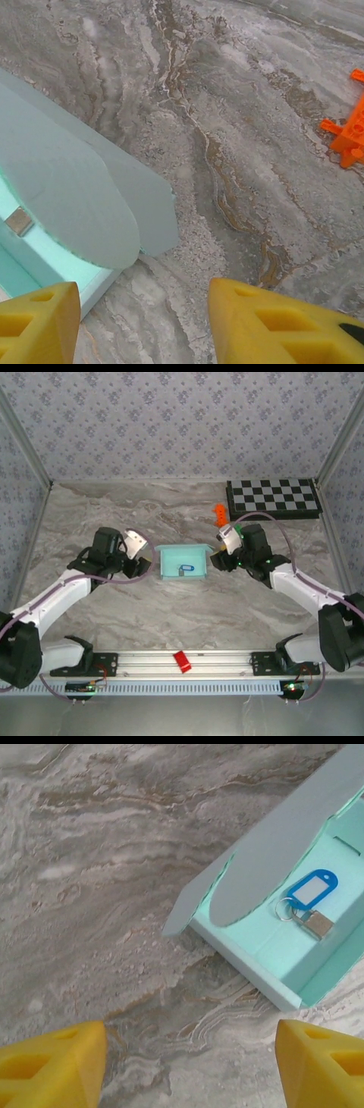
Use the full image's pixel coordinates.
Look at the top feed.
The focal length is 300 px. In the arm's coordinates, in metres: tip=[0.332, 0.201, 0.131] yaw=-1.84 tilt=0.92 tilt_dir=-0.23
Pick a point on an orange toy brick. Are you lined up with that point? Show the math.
Orange toy brick: pixel (359, 129)
Going straight down, the gripper lands at: (154, 316)
Error right in the picture ≈ 0.158 m
Error up in the picture ≈ 0.120 m
Picture right, in the arm's axes = (cos(yaw), sin(yaw)) = (cos(-1.84), sin(-1.84)) = (-0.266, -0.964)
Picture up, in the arm's axes = (-sin(yaw), cos(yaw)) = (0.964, -0.266)
Move = error right * picture right + error up * picture up = 0.158 * (-0.266, -0.964) + 0.120 * (0.964, -0.266) = (0.074, -0.184) m
Goal = tip + move = (0.332, 0.201) + (0.074, -0.184) = (0.406, 0.017) m
Length of the move = sqrt(0.074^2 + (-0.184)^2) = 0.198 m
Lined up (within 0.02 m)? 0.198 >= 0.02, so no
